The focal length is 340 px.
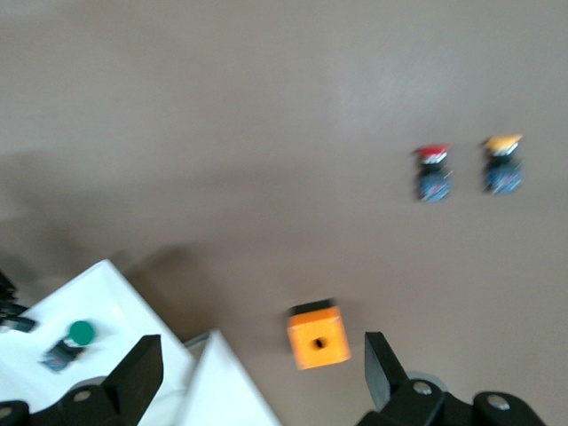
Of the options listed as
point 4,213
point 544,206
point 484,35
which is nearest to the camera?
point 484,35

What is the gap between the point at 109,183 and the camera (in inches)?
21.44

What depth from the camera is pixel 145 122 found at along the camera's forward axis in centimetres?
52.0

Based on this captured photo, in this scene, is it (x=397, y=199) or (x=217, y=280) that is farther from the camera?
(x=217, y=280)

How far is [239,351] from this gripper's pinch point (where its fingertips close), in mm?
483

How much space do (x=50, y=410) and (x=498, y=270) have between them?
61.2 centimetres

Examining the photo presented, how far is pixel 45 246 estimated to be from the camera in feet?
1.89

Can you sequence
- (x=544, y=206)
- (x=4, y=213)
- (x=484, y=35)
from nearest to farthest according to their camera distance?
(x=484, y=35)
(x=544, y=206)
(x=4, y=213)

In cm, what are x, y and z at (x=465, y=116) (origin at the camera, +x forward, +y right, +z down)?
(50.0, 26.3, -14.3)

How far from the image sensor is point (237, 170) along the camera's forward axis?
532 millimetres

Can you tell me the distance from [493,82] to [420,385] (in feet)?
1.71

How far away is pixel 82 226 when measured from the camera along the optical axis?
0.56 m

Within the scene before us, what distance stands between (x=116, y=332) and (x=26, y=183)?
28.6 centimetres

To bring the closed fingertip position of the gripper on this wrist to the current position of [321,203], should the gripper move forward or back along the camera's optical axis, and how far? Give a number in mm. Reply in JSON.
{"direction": "forward", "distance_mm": 375}

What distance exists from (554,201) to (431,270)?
0.21m

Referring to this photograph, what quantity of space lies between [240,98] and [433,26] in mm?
288

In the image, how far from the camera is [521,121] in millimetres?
498

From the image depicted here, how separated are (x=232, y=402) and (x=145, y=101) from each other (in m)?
0.48

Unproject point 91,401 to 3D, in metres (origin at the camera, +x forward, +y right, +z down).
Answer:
(0.100, -0.057, 0.055)

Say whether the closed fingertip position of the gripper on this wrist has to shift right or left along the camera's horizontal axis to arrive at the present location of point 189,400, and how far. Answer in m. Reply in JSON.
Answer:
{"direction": "left", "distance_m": 0.110}

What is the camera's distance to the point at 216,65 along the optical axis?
0.50 m

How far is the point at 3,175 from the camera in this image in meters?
0.55

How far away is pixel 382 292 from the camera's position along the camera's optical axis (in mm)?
568

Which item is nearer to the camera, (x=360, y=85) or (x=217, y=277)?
(x=360, y=85)

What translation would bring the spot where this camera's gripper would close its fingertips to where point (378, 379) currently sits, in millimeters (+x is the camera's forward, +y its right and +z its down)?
(-39, 45, 0)

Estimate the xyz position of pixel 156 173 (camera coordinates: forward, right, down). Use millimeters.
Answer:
(538, -203, -64)

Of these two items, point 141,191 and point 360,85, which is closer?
point 360,85
